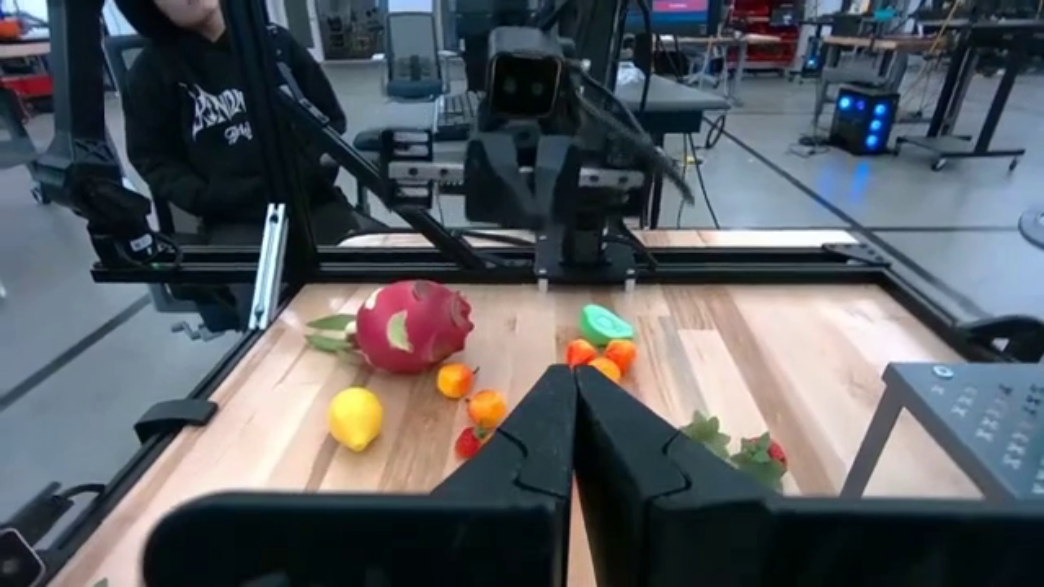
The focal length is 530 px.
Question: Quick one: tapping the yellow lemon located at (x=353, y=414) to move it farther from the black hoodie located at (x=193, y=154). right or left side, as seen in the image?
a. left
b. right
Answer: a.

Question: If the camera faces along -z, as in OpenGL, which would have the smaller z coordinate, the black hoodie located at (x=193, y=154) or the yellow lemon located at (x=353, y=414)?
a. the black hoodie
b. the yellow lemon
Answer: a.

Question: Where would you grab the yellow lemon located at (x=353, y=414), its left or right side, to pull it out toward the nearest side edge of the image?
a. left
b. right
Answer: a.

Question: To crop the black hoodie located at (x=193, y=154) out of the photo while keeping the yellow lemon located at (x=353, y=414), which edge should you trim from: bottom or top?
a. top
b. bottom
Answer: a.

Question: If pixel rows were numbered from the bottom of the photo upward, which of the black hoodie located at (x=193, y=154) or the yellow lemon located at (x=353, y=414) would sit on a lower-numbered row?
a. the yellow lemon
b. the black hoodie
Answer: a.

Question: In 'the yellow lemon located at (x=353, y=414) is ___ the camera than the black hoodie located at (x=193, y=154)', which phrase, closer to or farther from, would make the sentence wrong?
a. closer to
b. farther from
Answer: b.

